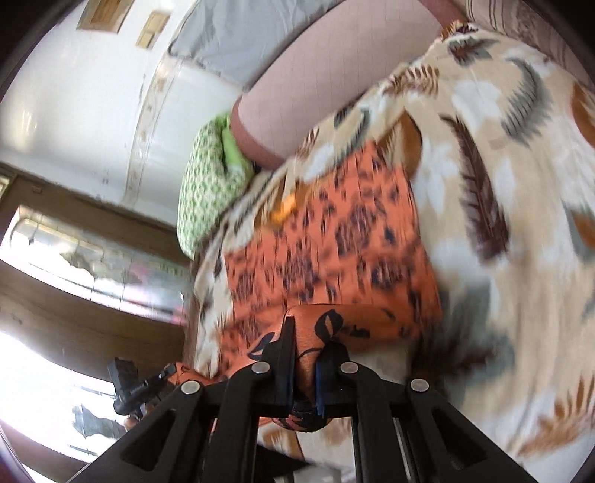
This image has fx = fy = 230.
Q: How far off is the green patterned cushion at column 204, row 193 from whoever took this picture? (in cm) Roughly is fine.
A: 68 centimeters
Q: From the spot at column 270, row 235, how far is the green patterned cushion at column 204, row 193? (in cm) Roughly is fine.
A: 38 centimeters
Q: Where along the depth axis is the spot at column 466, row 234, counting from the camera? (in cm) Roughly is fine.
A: 18 centimeters
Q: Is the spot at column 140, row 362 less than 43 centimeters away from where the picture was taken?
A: No
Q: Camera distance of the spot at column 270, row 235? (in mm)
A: 462 millimeters
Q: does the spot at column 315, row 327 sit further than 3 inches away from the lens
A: Yes
